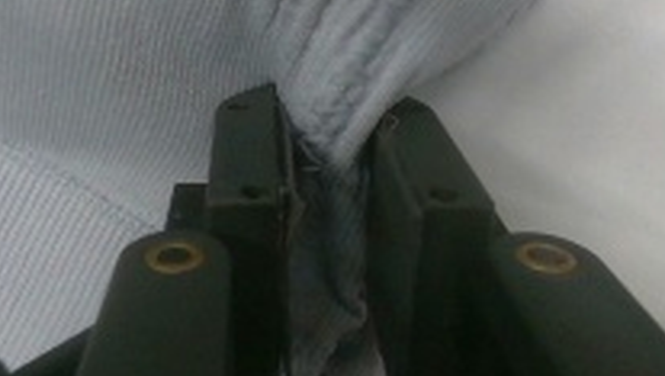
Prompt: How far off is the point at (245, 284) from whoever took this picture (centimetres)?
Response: That's 7.5 cm.

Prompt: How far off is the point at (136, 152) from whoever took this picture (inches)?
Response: Depth: 4.1 in.

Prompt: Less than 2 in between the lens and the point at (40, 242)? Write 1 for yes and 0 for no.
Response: 0

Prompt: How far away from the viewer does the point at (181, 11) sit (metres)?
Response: Maybe 0.090 m.

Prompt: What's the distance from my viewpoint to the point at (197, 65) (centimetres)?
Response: Depth: 9.6 cm.

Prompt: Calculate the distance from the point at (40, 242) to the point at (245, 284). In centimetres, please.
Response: Just about 4.4 cm.

